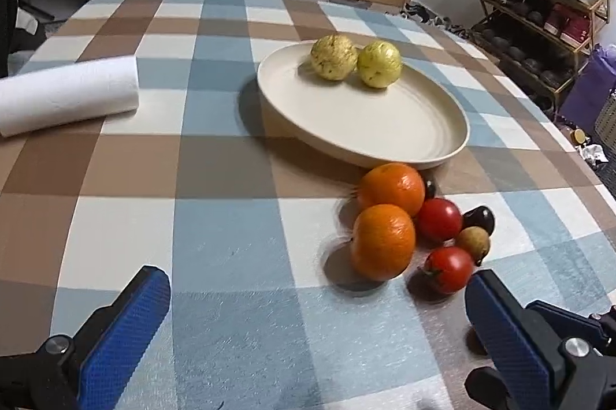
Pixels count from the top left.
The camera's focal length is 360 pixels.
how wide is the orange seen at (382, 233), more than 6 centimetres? no
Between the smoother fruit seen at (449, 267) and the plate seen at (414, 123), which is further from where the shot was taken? plate
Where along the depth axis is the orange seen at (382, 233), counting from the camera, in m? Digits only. 0.176
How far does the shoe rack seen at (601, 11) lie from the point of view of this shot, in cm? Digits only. 112.1
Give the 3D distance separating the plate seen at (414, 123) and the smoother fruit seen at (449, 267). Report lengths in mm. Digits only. 178
